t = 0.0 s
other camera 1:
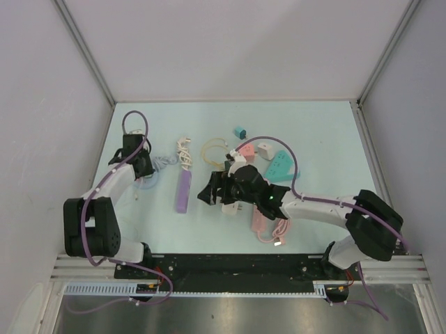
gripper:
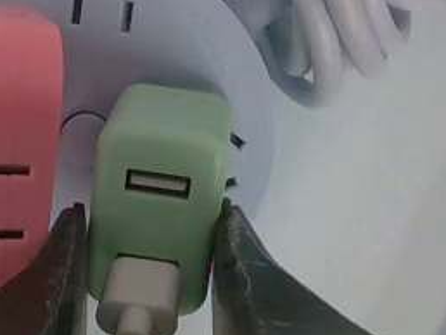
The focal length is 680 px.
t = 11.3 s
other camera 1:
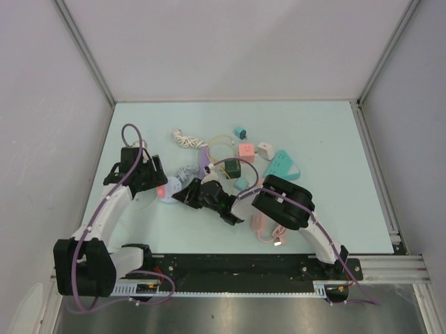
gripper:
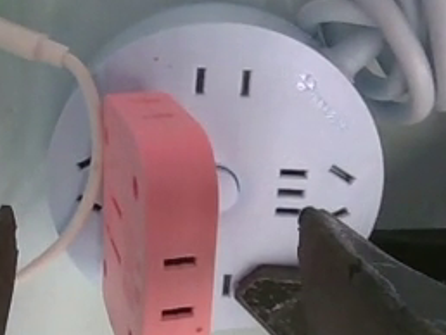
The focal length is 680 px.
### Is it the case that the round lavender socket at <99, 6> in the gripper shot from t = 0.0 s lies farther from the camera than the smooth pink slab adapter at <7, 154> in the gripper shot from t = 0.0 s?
Yep

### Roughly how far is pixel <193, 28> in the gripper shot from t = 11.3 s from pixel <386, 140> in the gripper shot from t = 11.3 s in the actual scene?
10.1 cm

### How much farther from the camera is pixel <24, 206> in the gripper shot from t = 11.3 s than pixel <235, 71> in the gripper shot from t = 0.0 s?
5.6 cm

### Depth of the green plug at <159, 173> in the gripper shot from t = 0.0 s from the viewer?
12.9 cm

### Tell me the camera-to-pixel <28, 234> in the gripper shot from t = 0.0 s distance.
12.7 cm

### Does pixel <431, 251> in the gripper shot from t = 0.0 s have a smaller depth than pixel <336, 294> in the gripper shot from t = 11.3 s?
Nope

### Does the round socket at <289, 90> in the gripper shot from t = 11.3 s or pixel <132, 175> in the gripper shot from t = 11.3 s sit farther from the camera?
The round socket at <289, 90> in the gripper shot from t = 11.3 s

